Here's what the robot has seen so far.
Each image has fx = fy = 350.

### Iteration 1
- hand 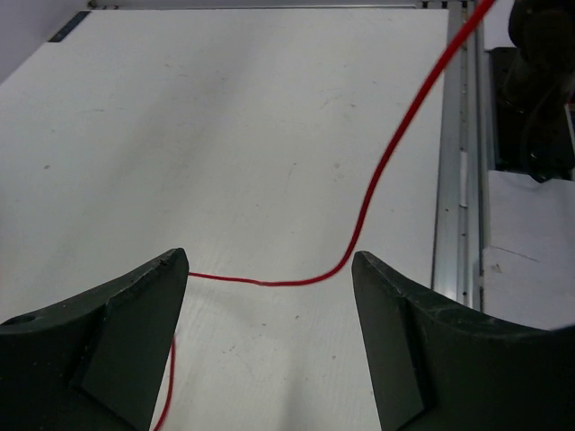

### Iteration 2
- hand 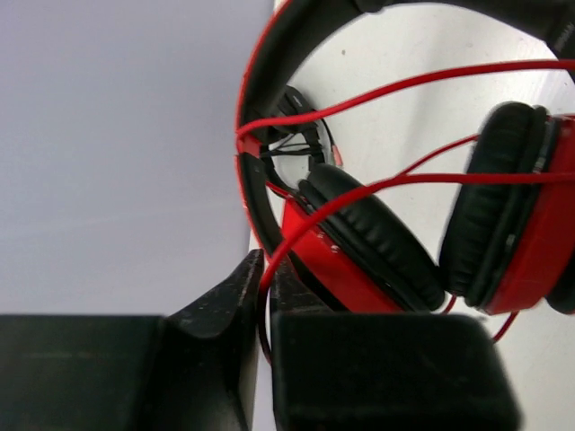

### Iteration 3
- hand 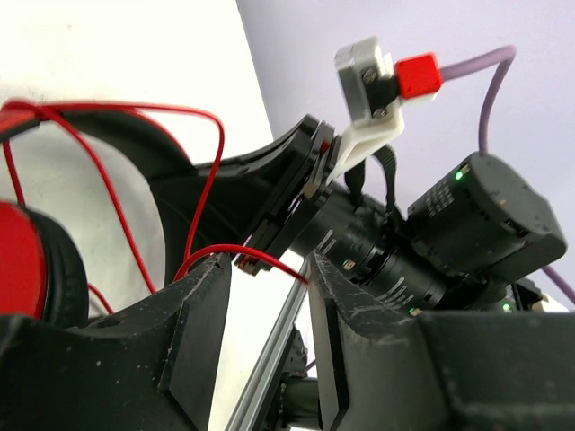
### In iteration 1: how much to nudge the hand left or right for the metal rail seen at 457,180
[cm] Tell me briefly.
19.1 centimetres to the right.

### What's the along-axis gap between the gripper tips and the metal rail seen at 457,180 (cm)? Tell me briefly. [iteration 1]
18.6 centimetres from the fingertips.

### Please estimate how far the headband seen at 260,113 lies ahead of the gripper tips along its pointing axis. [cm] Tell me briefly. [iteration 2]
8.9 centimetres more.

